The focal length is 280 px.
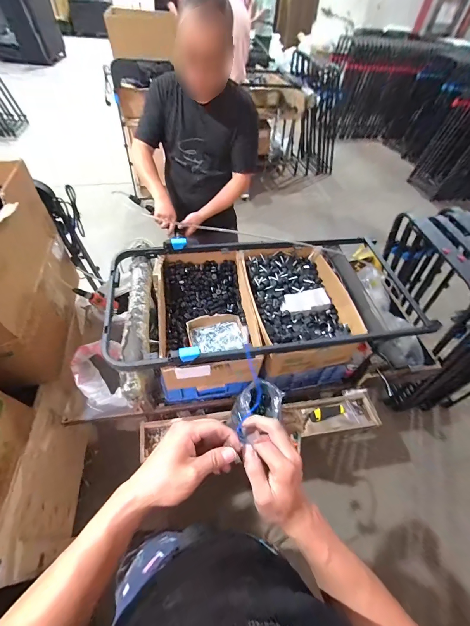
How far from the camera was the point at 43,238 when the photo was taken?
98.1cm

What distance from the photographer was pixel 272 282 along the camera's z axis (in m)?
1.116

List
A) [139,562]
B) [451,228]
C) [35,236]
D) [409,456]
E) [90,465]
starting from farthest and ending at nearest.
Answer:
1. [409,456]
2. [90,465]
3. [451,228]
4. [35,236]
5. [139,562]

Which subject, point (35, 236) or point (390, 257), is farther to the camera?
point (390, 257)

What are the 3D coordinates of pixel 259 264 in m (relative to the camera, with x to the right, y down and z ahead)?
(0.101, -0.200, 1.137)

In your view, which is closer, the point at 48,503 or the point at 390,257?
the point at 48,503

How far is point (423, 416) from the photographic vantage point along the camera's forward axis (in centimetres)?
174.2

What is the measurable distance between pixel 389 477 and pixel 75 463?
1.738 meters

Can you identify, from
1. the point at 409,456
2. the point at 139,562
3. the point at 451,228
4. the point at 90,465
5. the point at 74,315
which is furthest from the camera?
the point at 409,456

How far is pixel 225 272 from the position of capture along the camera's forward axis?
114.6 cm

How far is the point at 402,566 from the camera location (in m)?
1.285

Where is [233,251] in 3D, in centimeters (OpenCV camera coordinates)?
(-0.7, -25.7, 114.8)

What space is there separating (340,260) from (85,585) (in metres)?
1.158

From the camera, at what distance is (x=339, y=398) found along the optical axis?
1099mm

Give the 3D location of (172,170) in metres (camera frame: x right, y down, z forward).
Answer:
(-0.261, -0.599, 1.160)

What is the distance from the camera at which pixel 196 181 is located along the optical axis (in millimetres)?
1160

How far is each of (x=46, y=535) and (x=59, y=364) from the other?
0.582 meters

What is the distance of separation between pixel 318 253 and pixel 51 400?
1.195 meters

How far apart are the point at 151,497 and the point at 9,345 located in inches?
28.63

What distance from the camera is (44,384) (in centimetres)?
98.5

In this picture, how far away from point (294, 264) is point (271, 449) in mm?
926

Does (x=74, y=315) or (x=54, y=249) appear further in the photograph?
(x=74, y=315)

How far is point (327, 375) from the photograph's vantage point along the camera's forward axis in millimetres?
1073
